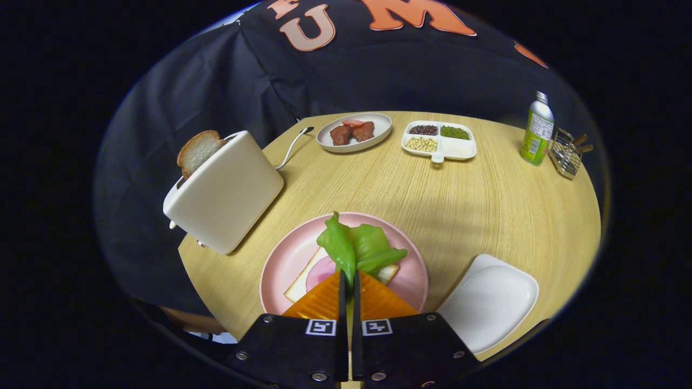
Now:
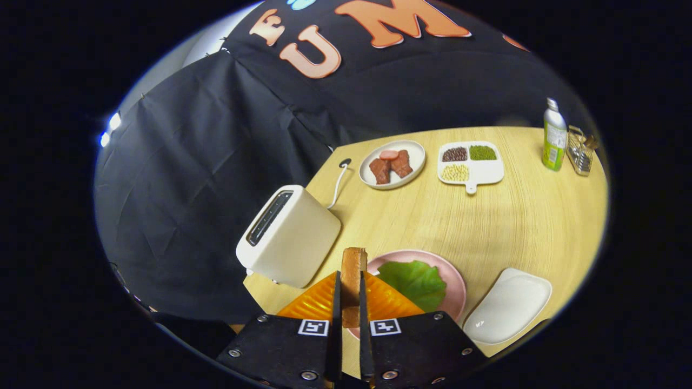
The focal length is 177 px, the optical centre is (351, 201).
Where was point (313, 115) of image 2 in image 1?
[289, 86]
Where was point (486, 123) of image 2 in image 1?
[465, 115]
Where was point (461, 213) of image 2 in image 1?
[424, 184]
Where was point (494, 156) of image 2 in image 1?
[467, 137]
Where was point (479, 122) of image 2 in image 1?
[457, 113]
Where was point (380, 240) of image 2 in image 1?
[324, 202]
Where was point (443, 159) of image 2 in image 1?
[410, 131]
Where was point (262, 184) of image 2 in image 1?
hidden
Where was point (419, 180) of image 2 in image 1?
[380, 148]
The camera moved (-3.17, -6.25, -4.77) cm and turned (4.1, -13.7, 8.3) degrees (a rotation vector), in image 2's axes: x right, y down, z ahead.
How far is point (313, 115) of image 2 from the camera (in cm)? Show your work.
Match in image 1: (289, 86)
Lens distortion: too large to triangulate
Depth ~ 94.8 cm
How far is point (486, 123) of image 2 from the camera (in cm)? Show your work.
Match in image 1: (465, 115)
Lens distortion: too large to triangulate
Depth ~ 43.5 cm
